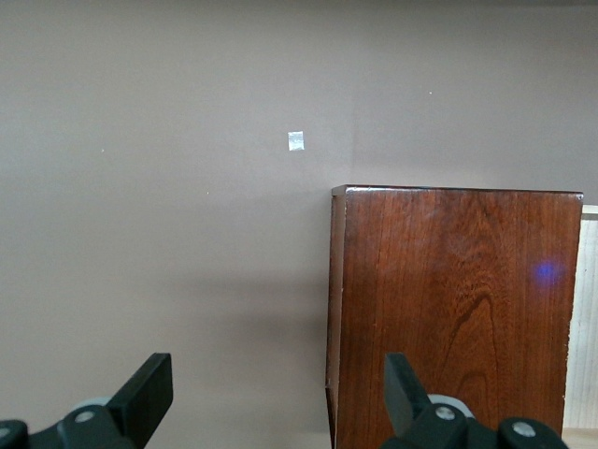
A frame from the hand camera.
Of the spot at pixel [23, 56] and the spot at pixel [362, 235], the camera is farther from the spot at pixel [23, 56].
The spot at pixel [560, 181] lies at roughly 59.0 centimetres from the camera.
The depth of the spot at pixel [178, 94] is 57.4 centimetres.
